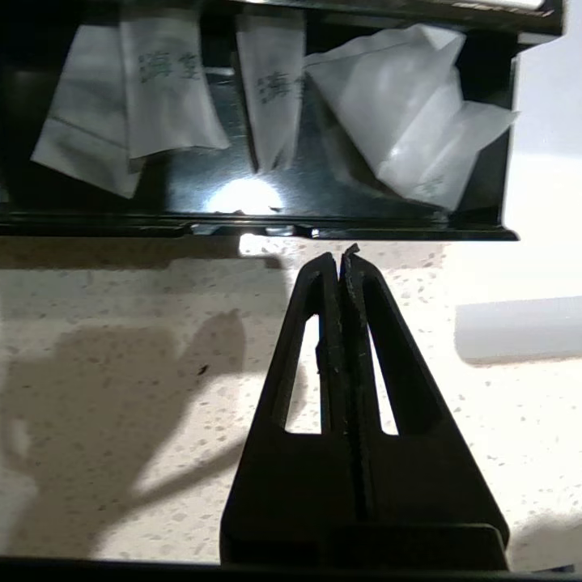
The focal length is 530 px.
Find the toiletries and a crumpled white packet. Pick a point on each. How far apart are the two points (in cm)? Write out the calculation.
Toiletries: pixel (165, 81), depth ≈ 18.3 cm
Crumpled white packet: pixel (420, 123), depth ≈ 20.0 cm
Difference in the image plane ≈ 9.4 cm
Depth difference = 20.0 - 18.3 = 1.7 cm
Distance = sqrt(difference in the image plane^2 + depth difference^2) = sqrt(9.4^2 + 1.7^2) = 9.6 cm
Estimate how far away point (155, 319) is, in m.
0.236
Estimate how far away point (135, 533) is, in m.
0.249
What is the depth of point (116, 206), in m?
0.212
